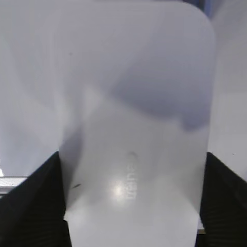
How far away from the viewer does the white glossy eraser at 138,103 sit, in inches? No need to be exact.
4
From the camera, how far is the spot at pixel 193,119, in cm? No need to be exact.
10
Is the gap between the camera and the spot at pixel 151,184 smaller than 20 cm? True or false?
True.
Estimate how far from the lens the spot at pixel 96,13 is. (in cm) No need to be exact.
8
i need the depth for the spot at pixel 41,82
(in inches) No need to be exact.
8
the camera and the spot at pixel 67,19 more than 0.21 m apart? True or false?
False.
